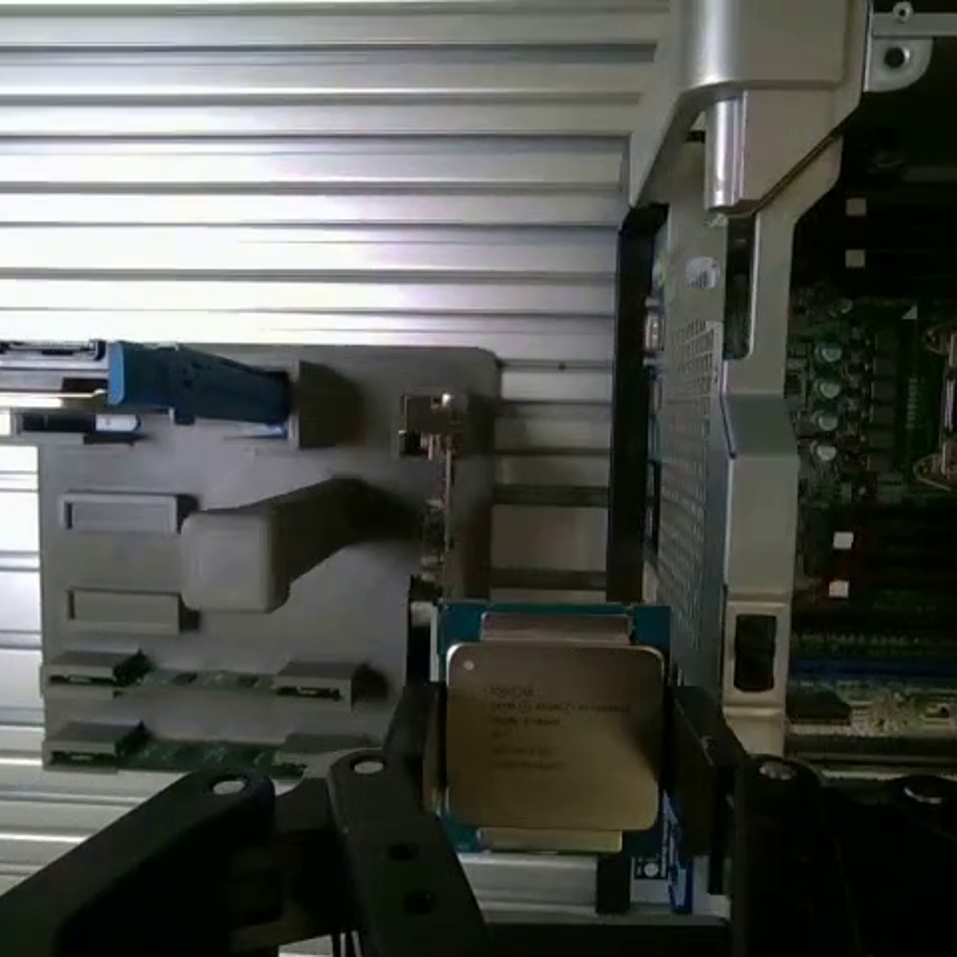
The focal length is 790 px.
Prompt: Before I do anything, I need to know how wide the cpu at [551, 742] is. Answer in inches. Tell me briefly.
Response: The estimated width of the cpu at [551, 742] is 1.5 in.

